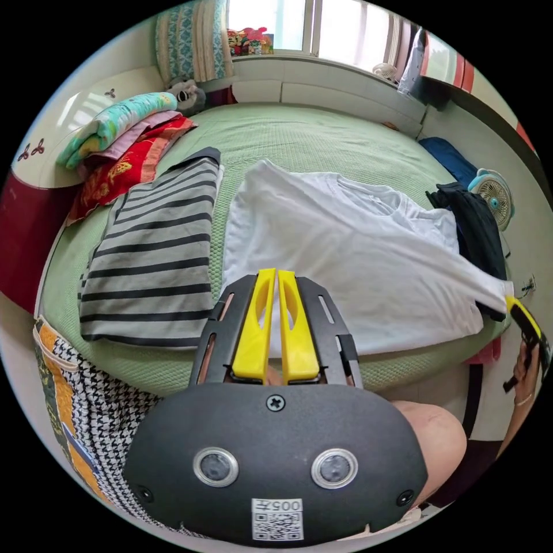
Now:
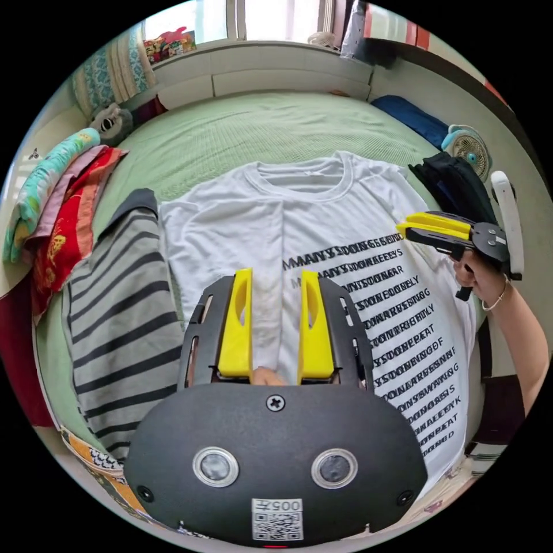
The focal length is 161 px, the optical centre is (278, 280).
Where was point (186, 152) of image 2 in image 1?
[248, 139]
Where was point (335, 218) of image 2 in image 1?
[343, 203]
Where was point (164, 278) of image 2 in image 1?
[213, 198]
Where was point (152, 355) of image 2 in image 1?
[182, 237]
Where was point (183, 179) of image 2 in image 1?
[241, 155]
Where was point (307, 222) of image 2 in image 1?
[320, 200]
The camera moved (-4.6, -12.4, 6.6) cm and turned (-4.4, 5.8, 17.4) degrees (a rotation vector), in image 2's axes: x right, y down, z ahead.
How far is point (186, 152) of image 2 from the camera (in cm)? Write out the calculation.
In image 1: (248, 139)
Lens distortion: too large to triangulate
Depth by eye ≈ 34.3 cm
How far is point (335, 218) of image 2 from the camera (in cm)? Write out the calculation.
In image 1: (343, 203)
Lens distortion: too large to triangulate
Depth by eye ≈ 25.8 cm
